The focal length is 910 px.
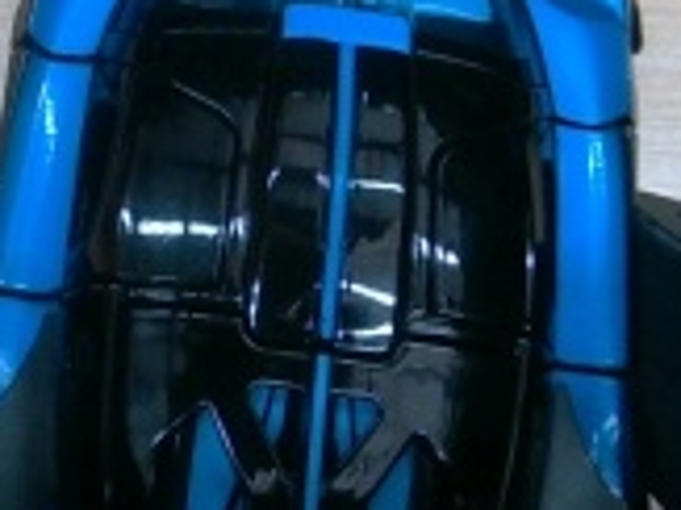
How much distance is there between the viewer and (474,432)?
0.258 feet

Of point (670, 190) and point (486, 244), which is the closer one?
point (486, 244)

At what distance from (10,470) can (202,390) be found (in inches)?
0.67

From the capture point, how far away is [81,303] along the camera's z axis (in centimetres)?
7.5

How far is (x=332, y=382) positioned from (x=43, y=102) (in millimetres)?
35

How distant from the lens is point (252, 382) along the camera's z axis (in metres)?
0.076

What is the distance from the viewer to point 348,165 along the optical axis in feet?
0.262

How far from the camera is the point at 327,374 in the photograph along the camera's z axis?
7.7 cm

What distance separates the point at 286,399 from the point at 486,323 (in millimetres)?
18

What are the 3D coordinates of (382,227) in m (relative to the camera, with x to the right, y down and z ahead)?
(0.003, -0.002, 0.080)

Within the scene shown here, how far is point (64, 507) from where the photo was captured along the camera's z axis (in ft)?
0.237

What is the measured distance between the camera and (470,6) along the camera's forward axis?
0.085 m

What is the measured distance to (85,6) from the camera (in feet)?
0.262

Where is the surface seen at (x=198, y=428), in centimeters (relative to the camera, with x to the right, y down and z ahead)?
(-1.2, 1.4, 7.5)

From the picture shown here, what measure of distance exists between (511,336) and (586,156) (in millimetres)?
18

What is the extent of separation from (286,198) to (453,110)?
1.7 cm

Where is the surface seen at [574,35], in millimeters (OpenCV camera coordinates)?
(21, -20, 87)

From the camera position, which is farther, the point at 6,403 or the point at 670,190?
the point at 670,190

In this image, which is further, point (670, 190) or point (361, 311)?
point (670, 190)

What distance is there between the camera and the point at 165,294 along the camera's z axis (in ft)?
0.250
